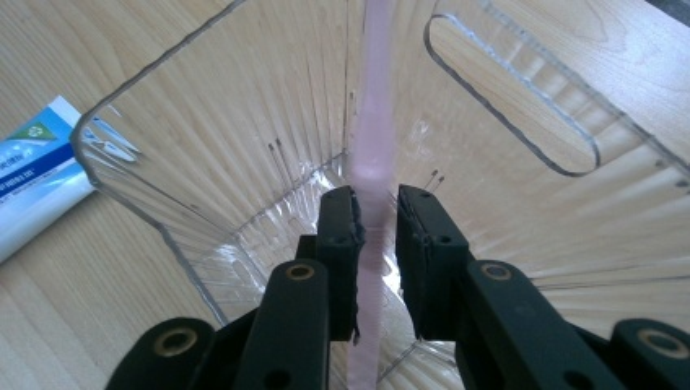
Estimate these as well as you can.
<question>Estimate how far from the lens pixel (513, 140) is. Report lengths in cm.</question>
<answer>The estimated depth of pixel (513, 140) from the camera is 19.6 cm.</answer>
<question>the camera and pixel (586, 119) less than 44 cm apart?</question>
<answer>yes</answer>
<question>Along the viewing direction, how far away is pixel (684, 160)? Report lengths in cm.</question>
<answer>Seen from the camera, pixel (684, 160) lies at a depth of 19.4 cm.</answer>
<question>What's the camera's distance to pixel (410, 246)? Report lengths in cm.</question>
<answer>In this image, the depth of pixel (410, 246) is roughly 8.4 cm.</answer>
<question>What is the distance between the camera and pixel (672, 255)? Report lengths in cm.</question>
<answer>Measured from the camera, pixel (672, 255) is 17.6 cm away.</answer>
<question>Roughly how far is pixel (410, 246) from pixel (267, 355) in the actual scene? Report lengths in cm.</question>
<answer>Pixel (410, 246) and pixel (267, 355) sit about 4.4 cm from each other.</answer>
